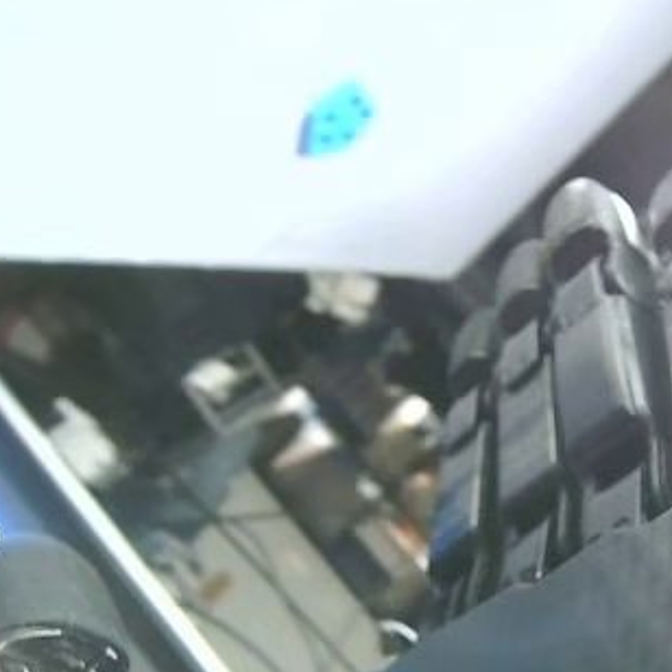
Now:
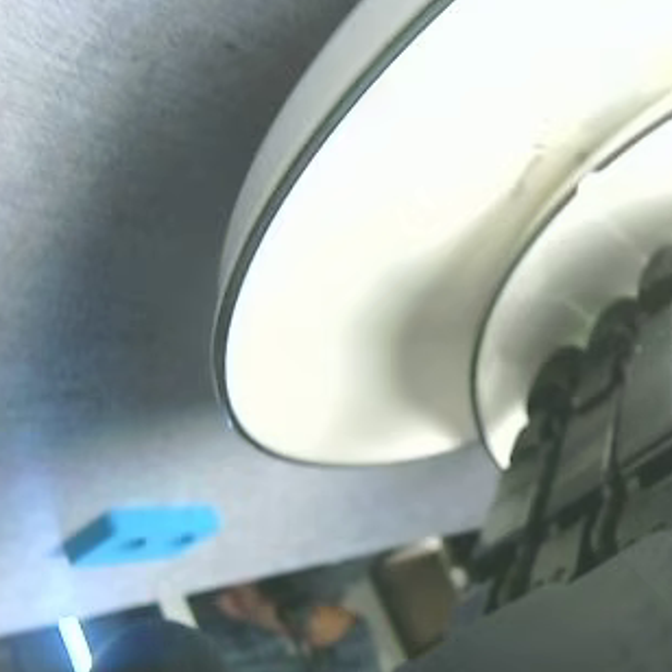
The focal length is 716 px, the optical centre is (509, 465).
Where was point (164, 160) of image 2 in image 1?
out of view
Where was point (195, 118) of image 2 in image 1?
out of view
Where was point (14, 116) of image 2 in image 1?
out of view
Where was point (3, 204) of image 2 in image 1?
out of view
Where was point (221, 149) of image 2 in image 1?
out of view
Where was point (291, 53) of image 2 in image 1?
out of view
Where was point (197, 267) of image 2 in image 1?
out of view
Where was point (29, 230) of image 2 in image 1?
out of view
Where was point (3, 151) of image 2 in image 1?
out of view
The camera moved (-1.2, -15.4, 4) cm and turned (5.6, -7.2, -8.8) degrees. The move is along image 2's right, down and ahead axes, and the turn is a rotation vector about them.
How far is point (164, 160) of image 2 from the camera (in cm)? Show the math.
Match in image 1: out of view, so can't triangulate
Depth by eye ≈ 11.2 cm
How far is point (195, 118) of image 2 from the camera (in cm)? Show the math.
Match in image 1: out of view, so can't triangulate
Depth by eye ≈ 10.8 cm
